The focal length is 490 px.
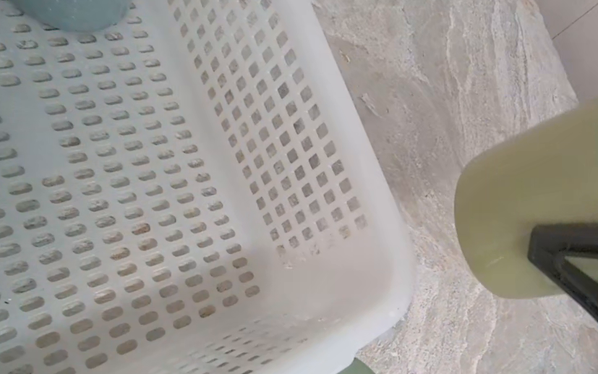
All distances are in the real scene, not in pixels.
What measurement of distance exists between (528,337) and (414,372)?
13.8 cm

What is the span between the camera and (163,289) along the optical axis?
29.9 centimetres

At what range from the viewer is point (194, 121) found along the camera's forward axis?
1.121ft

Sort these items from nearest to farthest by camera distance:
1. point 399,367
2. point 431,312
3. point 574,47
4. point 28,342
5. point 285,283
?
1. point 28,342
2. point 285,283
3. point 399,367
4. point 431,312
5. point 574,47

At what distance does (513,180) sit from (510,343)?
0.799ft

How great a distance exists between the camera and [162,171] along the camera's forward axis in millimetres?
322

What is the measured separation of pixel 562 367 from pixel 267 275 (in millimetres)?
307

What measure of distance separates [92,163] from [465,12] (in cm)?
39.8

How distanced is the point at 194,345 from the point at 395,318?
11.9 centimetres

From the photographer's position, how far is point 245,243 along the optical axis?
326 mm

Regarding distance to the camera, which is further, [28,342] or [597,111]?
[28,342]

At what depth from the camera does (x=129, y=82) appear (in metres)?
0.339

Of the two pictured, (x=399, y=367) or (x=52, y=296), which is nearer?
(x=52, y=296)

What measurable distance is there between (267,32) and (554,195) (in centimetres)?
17.7

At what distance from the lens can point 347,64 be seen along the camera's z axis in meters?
0.422

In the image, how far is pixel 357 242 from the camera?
267mm

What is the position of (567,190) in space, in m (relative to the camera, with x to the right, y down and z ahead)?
(0.112, 0.001, 0.190)

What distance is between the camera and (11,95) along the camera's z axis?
0.304 meters

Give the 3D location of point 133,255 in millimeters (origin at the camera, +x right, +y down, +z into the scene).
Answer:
(-92, 39, 298)

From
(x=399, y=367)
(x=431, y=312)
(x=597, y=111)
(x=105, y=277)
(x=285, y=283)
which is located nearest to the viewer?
(x=597, y=111)

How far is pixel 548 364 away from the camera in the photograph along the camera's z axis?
410 mm

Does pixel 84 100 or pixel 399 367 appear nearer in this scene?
pixel 84 100

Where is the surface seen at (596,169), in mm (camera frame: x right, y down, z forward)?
(118, -7, 179)
